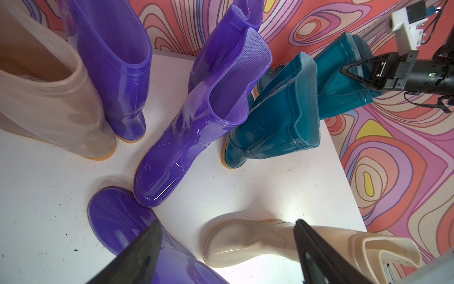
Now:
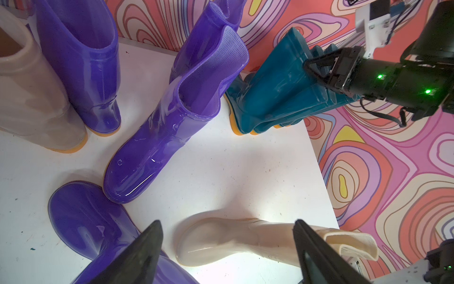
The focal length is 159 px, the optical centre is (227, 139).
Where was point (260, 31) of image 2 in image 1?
[277, 27]
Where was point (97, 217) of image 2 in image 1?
[130, 220]
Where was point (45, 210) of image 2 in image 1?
[84, 214]
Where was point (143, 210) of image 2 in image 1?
[169, 213]
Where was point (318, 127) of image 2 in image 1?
[339, 123]
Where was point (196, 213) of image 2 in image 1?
[219, 214]
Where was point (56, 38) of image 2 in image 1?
[98, 58]
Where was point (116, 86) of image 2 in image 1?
[146, 96]
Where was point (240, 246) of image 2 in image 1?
[266, 249]
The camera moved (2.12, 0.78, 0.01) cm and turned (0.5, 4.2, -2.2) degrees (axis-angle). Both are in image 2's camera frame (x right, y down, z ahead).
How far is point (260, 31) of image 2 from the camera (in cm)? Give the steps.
Match in image 1: (277, 27)
Lens distortion: small, but non-square pixels can throw off triangulation
Depth ≈ 54.4 cm
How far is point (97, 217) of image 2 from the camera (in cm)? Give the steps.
Match in image 1: (130, 220)
Lens distortion: small, but non-square pixels can throw off triangulation
Depth ≈ 25.4 cm
